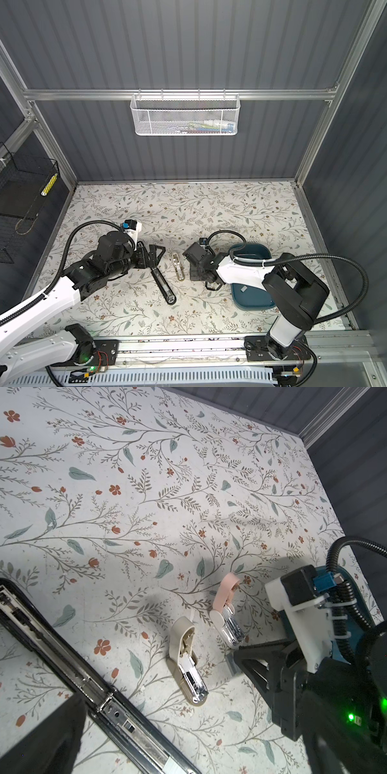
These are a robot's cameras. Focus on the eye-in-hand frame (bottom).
**Question:** Along the viewing direction, how far away is the small beige stapler at (185, 664)? A rough figure will do. Reply in plain English.
**Answer:** Somewhere near 25 cm.

**Question:** does the long black stapler at (49, 635) sit further than 30 cm away from the lens
**Answer:** no

**Question:** Please estimate how far the surface at (12, 525) lies from the long black stapler at (49, 635). A rough figure will do. Reply in plain English.
**Answer:** Around 13 cm, point to point.

